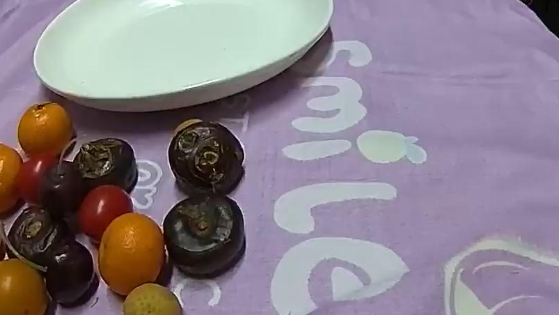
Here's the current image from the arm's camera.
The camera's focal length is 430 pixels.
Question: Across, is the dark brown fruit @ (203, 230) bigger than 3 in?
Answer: no

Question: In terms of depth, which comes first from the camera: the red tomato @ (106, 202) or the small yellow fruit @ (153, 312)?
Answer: the small yellow fruit

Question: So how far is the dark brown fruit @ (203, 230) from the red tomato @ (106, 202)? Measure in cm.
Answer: about 5.6 cm

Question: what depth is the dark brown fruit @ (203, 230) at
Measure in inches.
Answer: about 7.8 in

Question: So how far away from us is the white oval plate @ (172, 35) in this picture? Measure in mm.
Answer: about 341 mm

